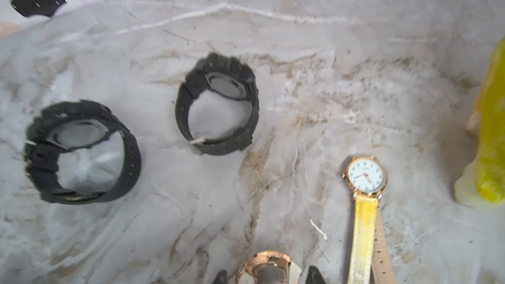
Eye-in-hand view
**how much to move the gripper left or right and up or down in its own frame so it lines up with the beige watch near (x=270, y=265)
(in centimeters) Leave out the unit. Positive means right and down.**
0.5, 4.9

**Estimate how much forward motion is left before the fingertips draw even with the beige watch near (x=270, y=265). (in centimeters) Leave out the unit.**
4.5

